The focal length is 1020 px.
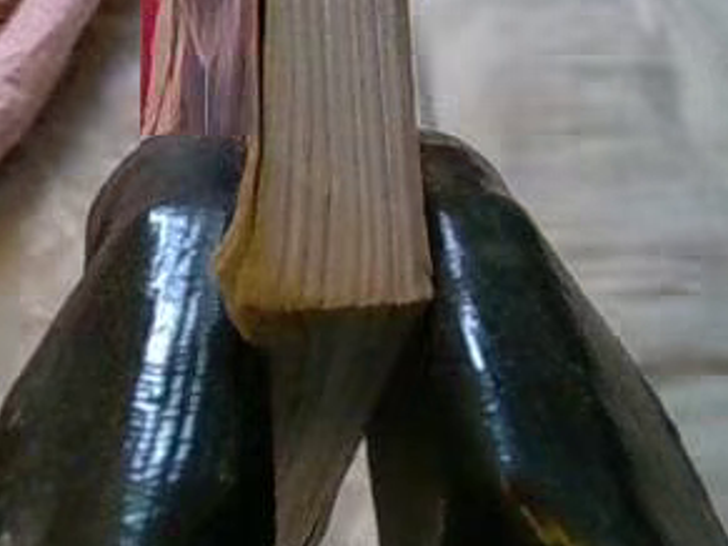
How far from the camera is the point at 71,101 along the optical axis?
1.924 feet

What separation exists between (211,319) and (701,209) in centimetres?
47.6

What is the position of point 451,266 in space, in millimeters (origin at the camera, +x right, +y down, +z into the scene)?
(5, 0, 67)

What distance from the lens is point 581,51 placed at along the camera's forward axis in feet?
1.936

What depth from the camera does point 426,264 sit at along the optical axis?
0.066m

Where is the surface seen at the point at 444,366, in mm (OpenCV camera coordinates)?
(5, 6, 62)

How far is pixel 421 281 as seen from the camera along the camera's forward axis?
6.5 cm

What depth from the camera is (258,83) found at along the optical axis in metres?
0.070

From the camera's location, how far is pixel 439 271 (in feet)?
0.219

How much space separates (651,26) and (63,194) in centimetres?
36.1

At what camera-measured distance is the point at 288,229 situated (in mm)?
64

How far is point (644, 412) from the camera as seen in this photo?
6.5 cm

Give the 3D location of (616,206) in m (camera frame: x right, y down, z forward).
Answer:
(0.122, -0.033, 0.505)

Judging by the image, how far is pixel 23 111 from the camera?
0.526 metres
